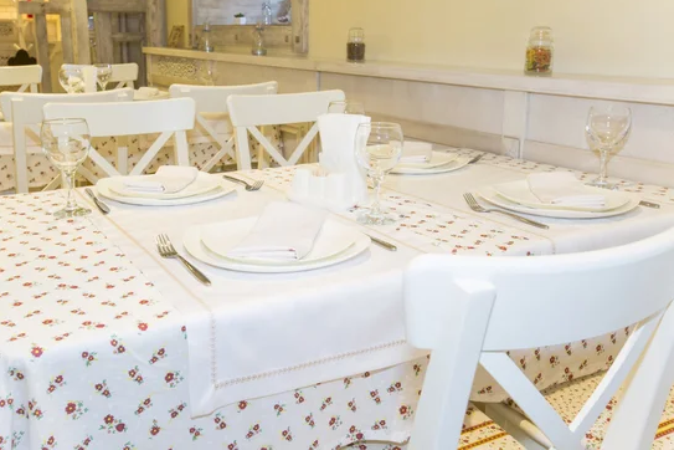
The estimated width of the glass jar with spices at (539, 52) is 0.06 m.
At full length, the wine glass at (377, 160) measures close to 0.16 m.
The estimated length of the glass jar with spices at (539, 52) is 0.11 m.
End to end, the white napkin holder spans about 0.16 m.
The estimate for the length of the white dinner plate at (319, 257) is 0.27 m.
